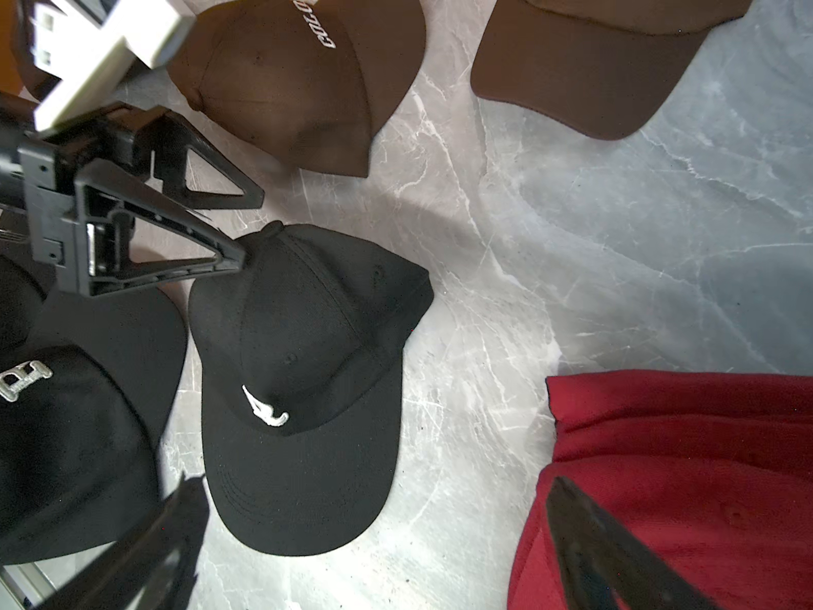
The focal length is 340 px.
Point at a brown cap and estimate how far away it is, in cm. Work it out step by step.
Pixel: (299, 73)
Opposite edges: (179, 88), (408, 88)
Apparent size = 408 - 179 = 229 px
Actual size ~ 20.1 cm
Depth = focal length * actual size / apparent size = 340 * 20.1 / 229 = 29.8 cm
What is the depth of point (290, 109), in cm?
27.6
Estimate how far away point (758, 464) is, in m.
0.14
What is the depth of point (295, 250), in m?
0.21
